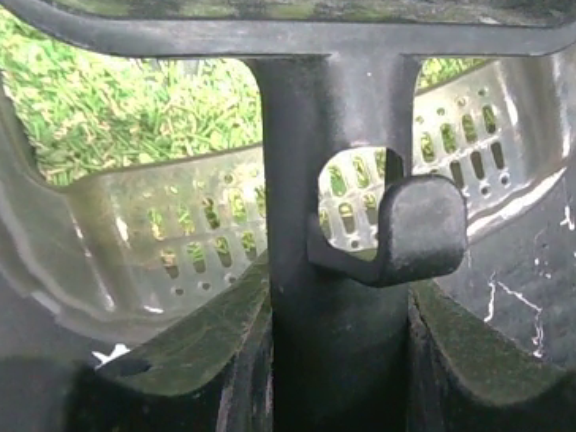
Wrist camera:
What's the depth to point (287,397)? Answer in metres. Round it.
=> 0.10 m
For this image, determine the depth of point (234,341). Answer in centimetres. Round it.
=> 9 cm
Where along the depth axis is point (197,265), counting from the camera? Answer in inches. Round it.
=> 9 in
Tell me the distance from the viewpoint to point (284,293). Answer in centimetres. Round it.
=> 10 cm
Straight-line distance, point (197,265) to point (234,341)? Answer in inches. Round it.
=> 6 in
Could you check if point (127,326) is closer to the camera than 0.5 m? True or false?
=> true
